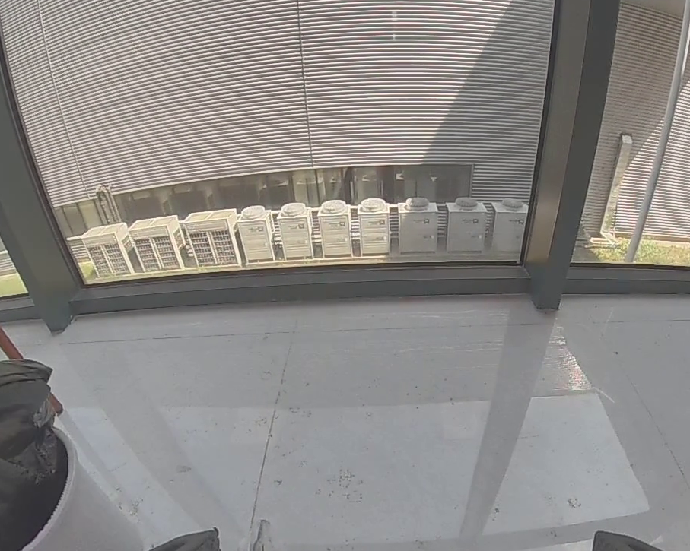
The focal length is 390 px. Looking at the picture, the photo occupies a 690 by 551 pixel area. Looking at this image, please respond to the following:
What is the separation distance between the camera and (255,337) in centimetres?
102.1

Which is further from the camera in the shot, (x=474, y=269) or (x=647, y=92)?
(x=474, y=269)

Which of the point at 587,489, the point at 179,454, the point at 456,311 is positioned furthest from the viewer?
the point at 456,311

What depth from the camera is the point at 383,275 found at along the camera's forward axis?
1084mm

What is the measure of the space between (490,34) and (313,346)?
815 mm

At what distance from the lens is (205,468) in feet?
2.27

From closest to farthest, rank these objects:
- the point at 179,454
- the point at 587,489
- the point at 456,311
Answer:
the point at 587,489, the point at 179,454, the point at 456,311

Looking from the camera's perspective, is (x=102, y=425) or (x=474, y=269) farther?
(x=474, y=269)

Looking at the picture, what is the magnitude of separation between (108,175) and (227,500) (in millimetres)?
908

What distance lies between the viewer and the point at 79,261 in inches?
47.01

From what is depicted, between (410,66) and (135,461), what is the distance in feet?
3.31

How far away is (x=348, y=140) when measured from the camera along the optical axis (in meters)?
0.94

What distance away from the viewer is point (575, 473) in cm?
56.4

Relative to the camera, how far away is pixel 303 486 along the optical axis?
641 millimetres

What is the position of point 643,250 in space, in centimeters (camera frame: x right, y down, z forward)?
(81.7, -10.0, 91.5)

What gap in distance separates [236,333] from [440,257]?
23.12 inches

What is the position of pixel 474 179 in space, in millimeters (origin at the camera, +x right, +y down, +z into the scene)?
(315, -246, 953)

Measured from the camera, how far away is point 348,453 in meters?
0.69

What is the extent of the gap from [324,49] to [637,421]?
1.02 meters

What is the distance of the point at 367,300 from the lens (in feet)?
3.58

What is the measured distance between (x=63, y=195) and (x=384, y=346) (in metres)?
1.02

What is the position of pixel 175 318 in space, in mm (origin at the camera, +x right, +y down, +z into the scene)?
(-501, 112, 1135)

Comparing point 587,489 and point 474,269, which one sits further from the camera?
point 474,269
